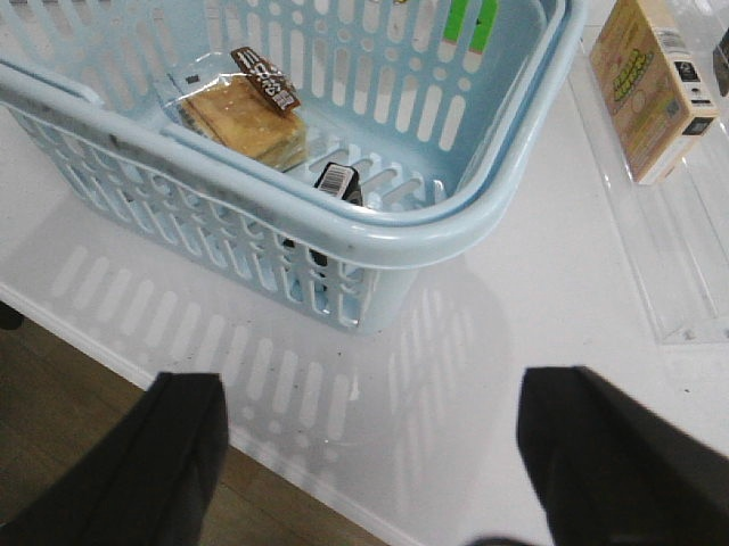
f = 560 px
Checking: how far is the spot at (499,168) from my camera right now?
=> Roughly 23.5 cm
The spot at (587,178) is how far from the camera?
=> Roughly 47.9 cm
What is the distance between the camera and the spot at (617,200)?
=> Roughly 46.9 cm
